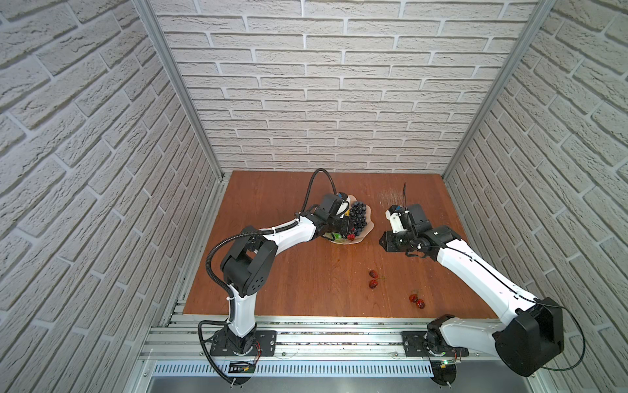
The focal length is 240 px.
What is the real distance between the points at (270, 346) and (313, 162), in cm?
81.8
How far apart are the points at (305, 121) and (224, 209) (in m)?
0.551
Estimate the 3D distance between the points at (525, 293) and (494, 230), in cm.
57.7
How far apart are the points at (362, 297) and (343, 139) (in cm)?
69.5
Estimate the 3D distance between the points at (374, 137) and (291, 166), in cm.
44.2
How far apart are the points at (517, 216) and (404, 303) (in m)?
0.494
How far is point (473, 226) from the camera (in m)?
1.060
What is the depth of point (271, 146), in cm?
115.1
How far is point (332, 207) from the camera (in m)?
0.752
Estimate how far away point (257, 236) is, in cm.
54.2
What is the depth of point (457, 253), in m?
0.525
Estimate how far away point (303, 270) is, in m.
0.915
